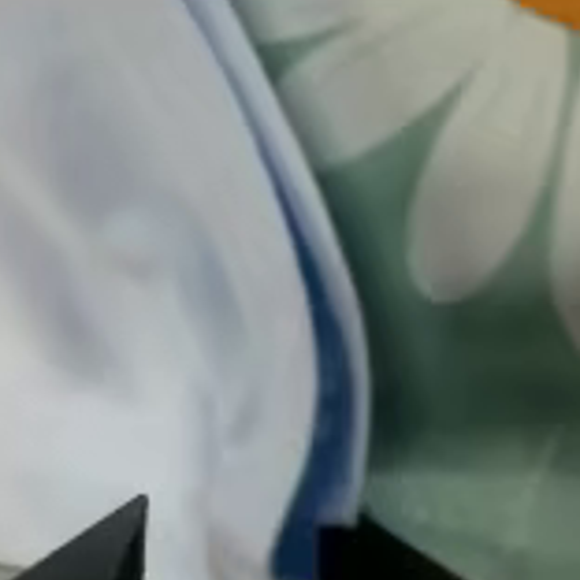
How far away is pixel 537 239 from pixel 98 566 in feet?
0.295

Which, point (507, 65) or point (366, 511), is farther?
point (366, 511)

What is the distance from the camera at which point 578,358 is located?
0.138 m

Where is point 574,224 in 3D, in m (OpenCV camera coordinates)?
(0.039, -0.009, 0.123)

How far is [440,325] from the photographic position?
14.6cm

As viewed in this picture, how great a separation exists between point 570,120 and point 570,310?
0.107 feet

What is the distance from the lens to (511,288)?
0.135 m

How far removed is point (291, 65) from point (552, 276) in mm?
50

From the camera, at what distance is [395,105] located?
0.121 m

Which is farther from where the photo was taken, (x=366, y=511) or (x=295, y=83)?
(x=366, y=511)

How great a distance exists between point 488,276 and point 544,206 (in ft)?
0.052

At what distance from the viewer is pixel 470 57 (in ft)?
0.371

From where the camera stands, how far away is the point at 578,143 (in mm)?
114

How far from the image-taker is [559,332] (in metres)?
0.136

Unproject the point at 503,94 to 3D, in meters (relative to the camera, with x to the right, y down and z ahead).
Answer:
(0.027, -0.025, 0.114)

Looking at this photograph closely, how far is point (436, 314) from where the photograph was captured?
0.477 ft

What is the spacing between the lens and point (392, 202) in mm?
134

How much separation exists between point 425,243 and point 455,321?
1.6cm

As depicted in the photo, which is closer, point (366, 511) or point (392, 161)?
point (392, 161)

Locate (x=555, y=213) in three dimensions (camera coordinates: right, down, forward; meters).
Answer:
(0.037, -0.011, 0.123)
